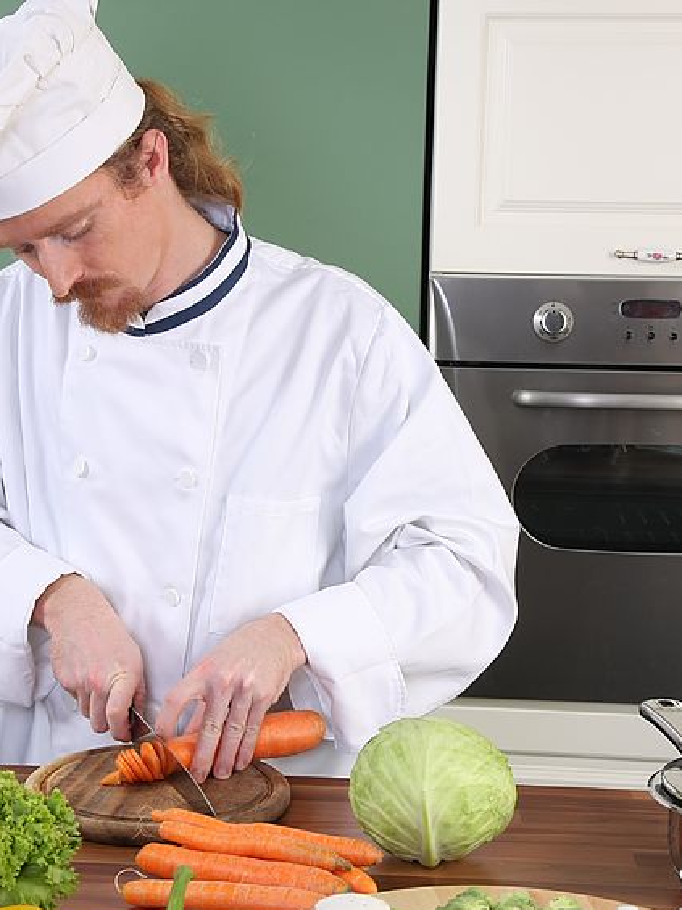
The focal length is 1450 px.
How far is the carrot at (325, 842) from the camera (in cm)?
119.0
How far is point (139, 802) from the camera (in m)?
1.32
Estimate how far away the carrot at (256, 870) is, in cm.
112.6
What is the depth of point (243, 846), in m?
1.17
